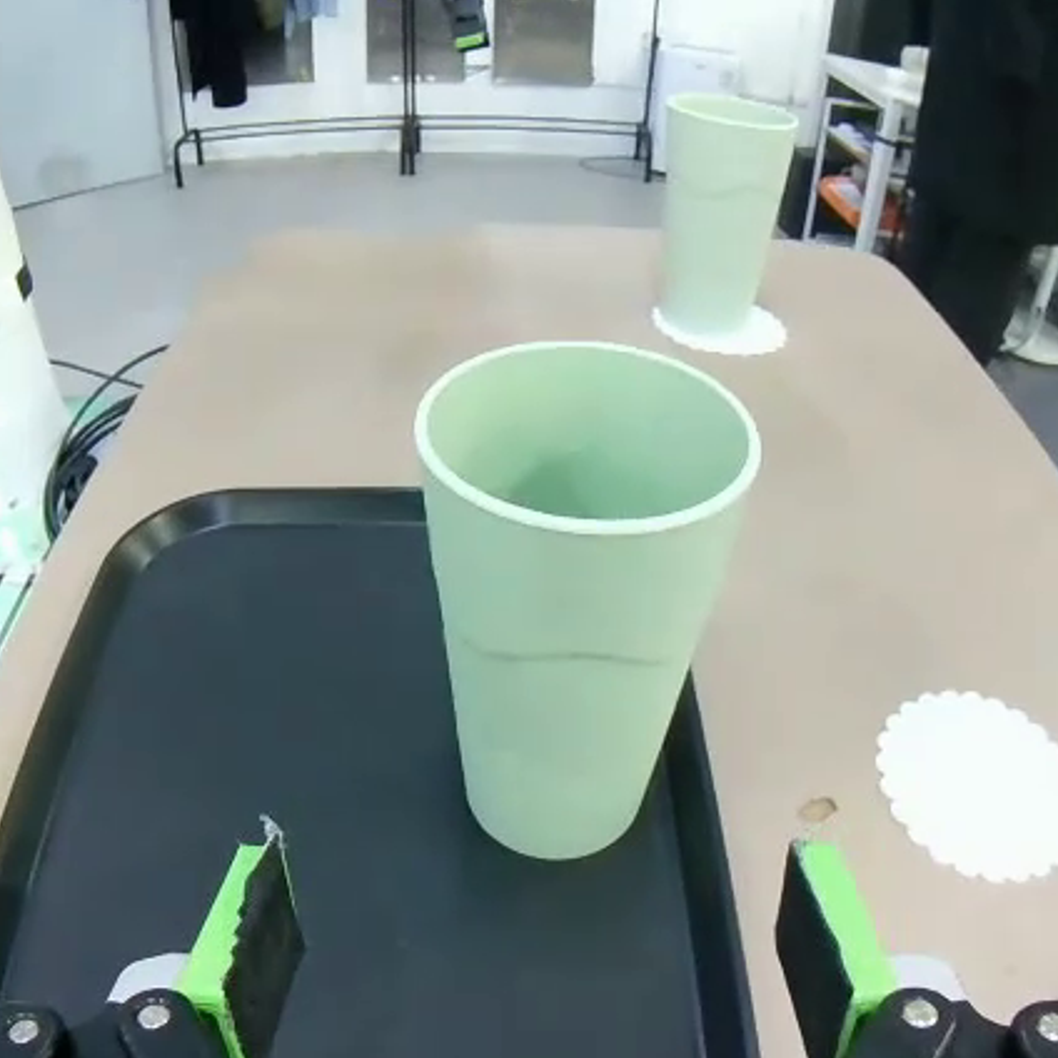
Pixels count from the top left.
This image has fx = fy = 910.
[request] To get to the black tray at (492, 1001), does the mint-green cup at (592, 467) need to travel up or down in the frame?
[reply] Down
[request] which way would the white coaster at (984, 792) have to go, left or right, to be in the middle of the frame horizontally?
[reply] Left
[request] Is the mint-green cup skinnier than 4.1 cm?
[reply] Nope
